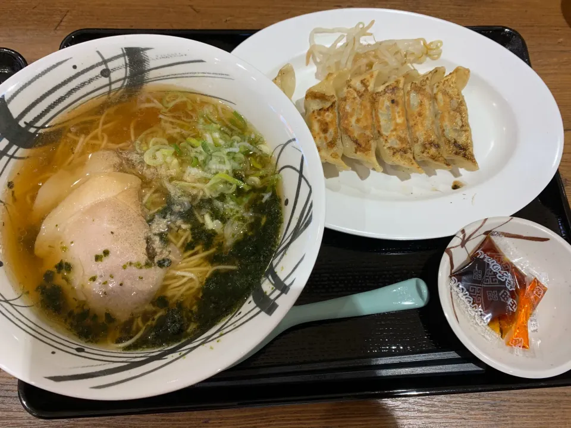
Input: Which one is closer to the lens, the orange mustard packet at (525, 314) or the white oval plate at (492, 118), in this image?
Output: The orange mustard packet is closer.
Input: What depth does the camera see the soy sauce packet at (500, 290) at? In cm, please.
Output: About 28.3 cm from the camera.
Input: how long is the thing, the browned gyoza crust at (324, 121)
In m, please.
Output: 0.070 m or so.
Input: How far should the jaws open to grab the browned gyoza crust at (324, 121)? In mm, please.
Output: Maybe 24 mm.
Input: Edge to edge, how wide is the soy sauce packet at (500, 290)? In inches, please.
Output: My estimate is 2.4 in.
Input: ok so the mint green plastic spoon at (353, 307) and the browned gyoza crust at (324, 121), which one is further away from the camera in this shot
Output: The browned gyoza crust.
